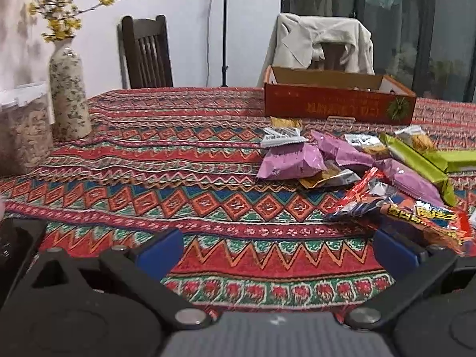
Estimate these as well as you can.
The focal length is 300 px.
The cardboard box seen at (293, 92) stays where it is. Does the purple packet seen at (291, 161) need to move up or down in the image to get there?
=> up
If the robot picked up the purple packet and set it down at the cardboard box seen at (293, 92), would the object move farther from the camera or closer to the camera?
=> farther
